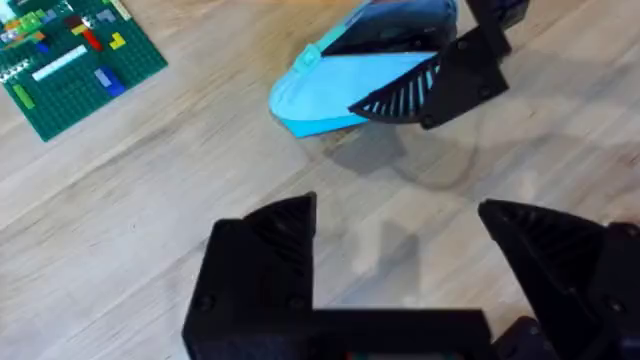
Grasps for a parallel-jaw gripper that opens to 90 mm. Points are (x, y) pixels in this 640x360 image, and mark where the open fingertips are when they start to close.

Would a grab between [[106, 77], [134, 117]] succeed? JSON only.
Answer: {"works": false, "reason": "finger_hits_object"}

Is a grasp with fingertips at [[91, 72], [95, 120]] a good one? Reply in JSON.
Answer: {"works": false, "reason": "slips"}

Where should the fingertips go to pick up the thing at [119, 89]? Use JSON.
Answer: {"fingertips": [[96, 90], [126, 72]]}

